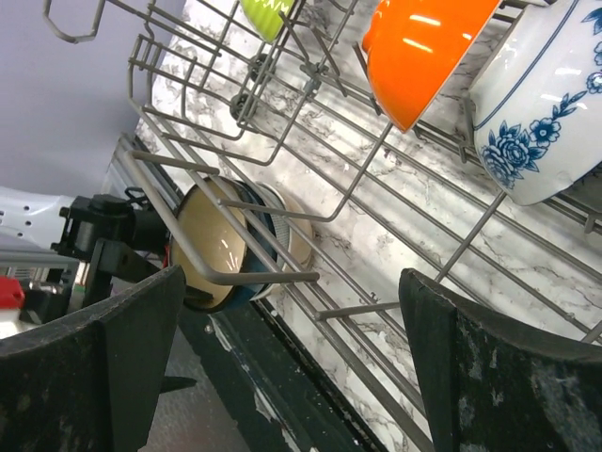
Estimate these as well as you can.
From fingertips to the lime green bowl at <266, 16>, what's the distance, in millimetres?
282
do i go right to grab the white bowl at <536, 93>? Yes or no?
Yes.
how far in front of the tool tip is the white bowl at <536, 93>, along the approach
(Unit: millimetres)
64
